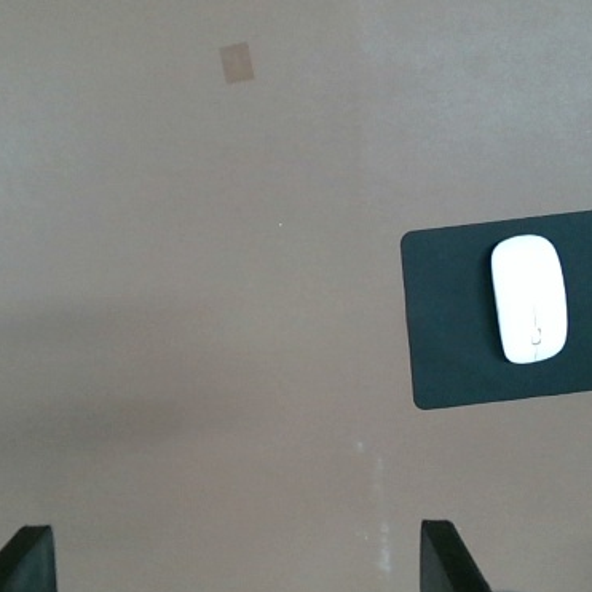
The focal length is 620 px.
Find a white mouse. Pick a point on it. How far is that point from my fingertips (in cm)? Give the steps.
Where the fingertips would meet: pixel (240, 534), depth ≈ 16.4 cm
White mouse: pixel (527, 278), depth ≈ 52.0 cm
Forward = object depth - fingertip depth = 52.0 - 16.4 = 35.6 cm
Right of the fingertips ≈ 21.9 cm
Down from the fingertips ≈ -8.1 cm
Distance = sqrt(forward^2 + right^2 + down^2) = sqrt(35.6^2 + 21.9^2 + (-8.1)^2) = 42.6 cm
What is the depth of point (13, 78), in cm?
50.7
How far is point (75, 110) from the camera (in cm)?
51.2
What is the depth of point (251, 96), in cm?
51.0
